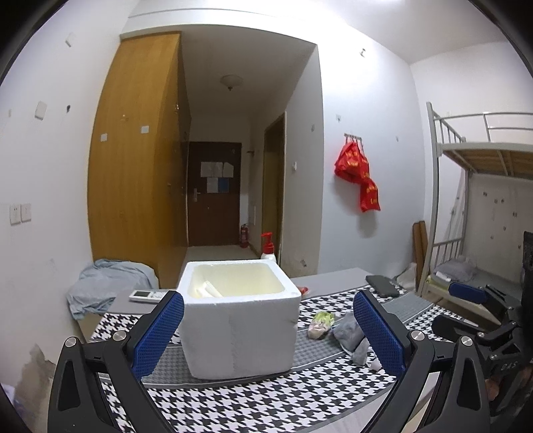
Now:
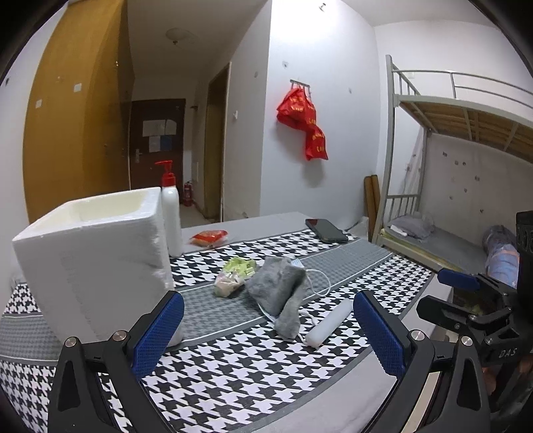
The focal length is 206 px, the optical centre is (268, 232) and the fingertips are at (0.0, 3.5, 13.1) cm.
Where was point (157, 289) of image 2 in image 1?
[292, 336]
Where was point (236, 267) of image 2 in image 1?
[323, 318]
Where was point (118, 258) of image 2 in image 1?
[273, 319]
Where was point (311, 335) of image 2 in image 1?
[374, 363]
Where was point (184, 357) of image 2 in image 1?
[294, 378]
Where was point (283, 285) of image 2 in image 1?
[359, 331]
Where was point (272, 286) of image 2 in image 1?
[351, 332]
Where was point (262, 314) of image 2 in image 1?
[342, 350]
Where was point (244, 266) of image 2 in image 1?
[328, 317]
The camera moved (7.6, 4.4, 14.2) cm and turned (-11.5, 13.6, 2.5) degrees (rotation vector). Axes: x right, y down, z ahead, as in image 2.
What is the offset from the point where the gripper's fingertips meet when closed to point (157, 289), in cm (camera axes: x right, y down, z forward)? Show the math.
Match in image 1: (292, 336)
Lens distortion: too large to triangulate
Depth ~ 17.0 cm
Right of the camera ~ -10.5 cm
Down from the camera ~ 5.5 cm
From the fingertips = (right, down, depth) - fingertips = (-10.5, 5.5, 17.0) - (0.0, 3.5, 13.1) = (-10.5, 2.0, 3.9) cm
Between the fingers? no
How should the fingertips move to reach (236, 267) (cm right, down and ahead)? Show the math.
Match in image 1: (323, 318)
Lens distortion: too large to triangulate
Depth ~ 33.4 cm
Right of the camera = (x - centre x) * depth / focal length = (236 - 268) * 33.4 / 206 = -5.2 cm
Down from the camera = (y - centre y) * depth / focal length = (267 - 232) * 33.4 / 206 = 5.7 cm
From the fingertips = (right, down, depth) - fingertips = (-5.2, 5.7, 33.4) - (0.0, 3.5, 13.1) = (-5.2, 2.2, 20.3) cm
Between the fingers? no
